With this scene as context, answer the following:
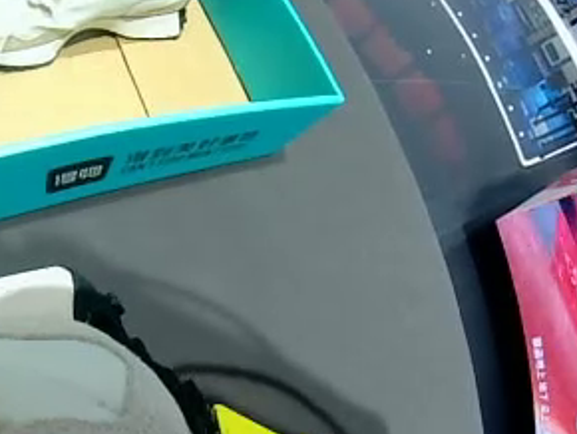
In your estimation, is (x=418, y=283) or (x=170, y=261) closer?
(x=170, y=261)

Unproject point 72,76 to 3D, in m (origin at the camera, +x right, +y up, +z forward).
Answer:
(-0.230, 0.163, 0.408)

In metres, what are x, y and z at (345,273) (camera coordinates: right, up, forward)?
(0.075, -0.071, 0.544)

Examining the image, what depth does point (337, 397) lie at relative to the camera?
1.593 feet

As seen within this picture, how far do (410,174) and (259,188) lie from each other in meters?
0.307

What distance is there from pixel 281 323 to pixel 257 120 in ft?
0.746

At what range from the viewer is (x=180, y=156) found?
38.4 centimetres

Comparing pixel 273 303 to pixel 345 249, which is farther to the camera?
pixel 345 249

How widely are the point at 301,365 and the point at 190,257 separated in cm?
18.0

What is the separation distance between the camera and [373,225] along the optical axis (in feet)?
1.965

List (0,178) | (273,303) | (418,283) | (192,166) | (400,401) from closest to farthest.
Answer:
(0,178), (192,166), (273,303), (400,401), (418,283)

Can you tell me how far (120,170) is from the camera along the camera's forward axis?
0.352m

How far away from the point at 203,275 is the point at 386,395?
30.7 cm

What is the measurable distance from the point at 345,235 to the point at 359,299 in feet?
0.280

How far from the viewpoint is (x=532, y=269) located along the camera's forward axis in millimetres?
1839

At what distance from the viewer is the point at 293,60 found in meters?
0.451

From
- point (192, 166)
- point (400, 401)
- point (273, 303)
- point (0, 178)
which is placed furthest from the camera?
point (400, 401)

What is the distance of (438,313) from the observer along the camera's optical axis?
0.638 metres

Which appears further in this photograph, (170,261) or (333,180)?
(333,180)

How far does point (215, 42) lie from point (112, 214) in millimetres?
283

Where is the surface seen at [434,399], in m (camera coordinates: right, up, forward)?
(0.241, -0.268, 0.586)

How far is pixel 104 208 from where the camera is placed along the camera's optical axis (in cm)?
39.3

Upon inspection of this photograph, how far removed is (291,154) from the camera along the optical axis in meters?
0.551
